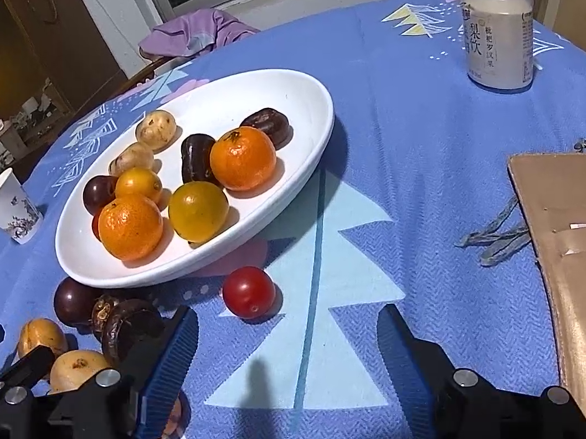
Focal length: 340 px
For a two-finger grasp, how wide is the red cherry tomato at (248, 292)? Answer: The red cherry tomato at (248, 292): about 2.8 cm.
